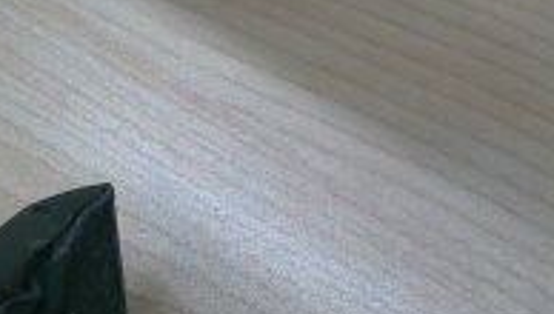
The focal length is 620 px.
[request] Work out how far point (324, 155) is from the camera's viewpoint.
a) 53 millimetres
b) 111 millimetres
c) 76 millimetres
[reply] b
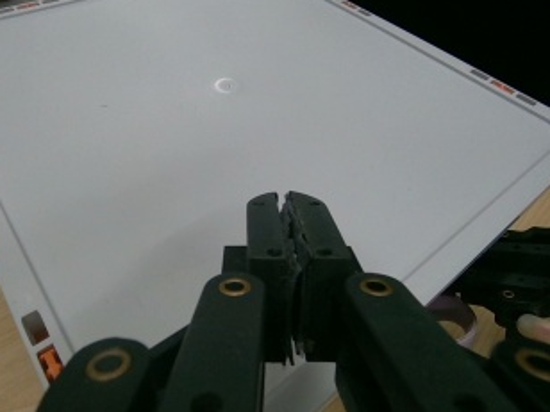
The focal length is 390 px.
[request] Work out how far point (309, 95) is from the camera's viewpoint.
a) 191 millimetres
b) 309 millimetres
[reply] a
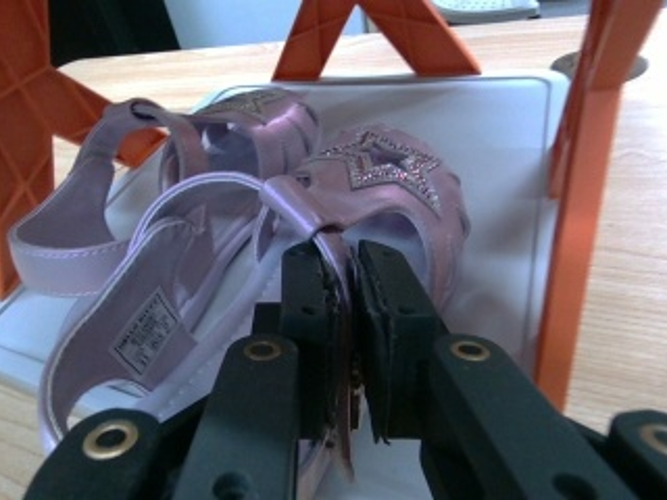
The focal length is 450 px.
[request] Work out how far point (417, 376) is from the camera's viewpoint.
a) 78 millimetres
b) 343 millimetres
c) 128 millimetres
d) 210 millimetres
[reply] a
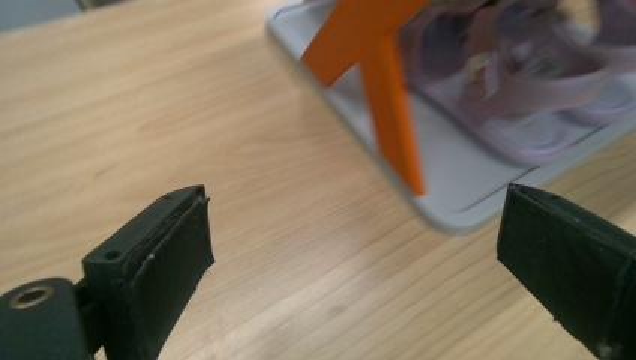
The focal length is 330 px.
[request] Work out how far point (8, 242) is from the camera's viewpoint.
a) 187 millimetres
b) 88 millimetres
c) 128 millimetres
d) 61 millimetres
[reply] a
